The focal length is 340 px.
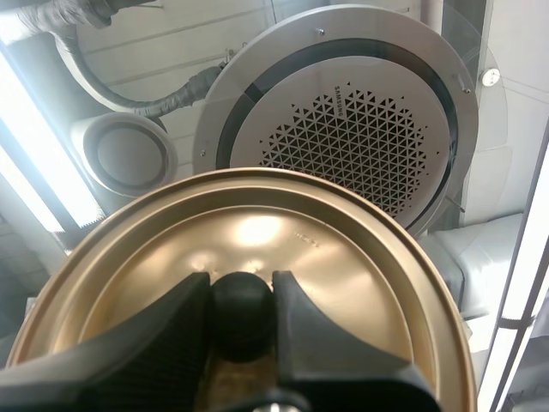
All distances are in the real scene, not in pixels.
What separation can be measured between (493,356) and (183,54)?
2.130m

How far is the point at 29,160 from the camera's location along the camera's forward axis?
43.93 inches

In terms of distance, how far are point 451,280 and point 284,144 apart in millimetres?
1245

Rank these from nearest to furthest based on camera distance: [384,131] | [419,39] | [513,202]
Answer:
1. [419,39]
2. [384,131]
3. [513,202]

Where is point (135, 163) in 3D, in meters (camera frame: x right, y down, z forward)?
(-0.487, -0.140, 1.121)

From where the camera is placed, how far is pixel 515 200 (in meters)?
1.723

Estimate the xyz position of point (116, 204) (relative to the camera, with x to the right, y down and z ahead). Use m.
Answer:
(-0.613, -0.001, 1.239)

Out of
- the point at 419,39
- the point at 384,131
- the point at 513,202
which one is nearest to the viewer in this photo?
the point at 419,39

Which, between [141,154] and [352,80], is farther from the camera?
[141,154]

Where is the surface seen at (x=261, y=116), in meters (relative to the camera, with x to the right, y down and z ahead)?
(-0.055, -0.253, 0.950)

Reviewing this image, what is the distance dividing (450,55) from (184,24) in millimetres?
869

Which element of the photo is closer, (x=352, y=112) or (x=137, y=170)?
(x=352, y=112)

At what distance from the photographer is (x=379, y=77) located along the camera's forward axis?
91.6 cm

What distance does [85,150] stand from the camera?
110.3 centimetres

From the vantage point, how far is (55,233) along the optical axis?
1243 millimetres

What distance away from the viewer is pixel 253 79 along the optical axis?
2.930 ft

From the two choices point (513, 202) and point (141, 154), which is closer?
point (141, 154)

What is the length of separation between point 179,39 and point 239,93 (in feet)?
1.526

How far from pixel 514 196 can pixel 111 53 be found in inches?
76.67

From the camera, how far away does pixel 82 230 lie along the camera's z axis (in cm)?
127.2

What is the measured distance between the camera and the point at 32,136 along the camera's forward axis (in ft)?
3.539

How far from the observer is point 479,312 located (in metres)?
1.836

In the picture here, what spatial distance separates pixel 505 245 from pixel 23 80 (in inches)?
85.08
